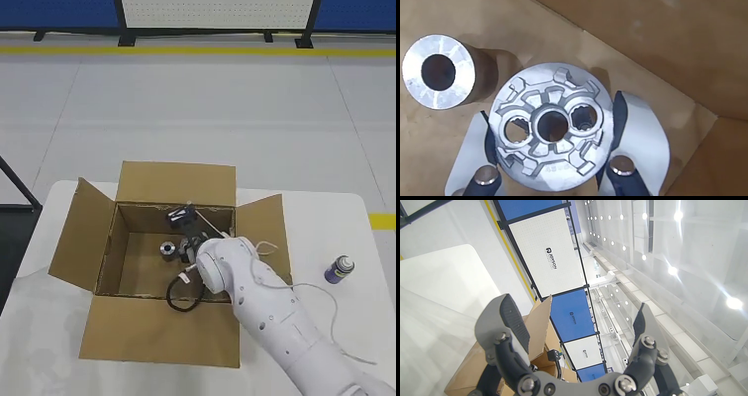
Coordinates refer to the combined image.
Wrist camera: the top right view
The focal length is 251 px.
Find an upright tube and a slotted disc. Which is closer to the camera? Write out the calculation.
Upright tube: at (440, 79), depth ≈ 13.7 cm
Slotted disc: at (526, 87), depth ≈ 11.1 cm
Comparison: 11.1 < 13.7
Closer to the camera: slotted disc
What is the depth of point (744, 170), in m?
0.132
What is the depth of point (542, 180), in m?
0.108
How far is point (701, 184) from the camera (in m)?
0.157
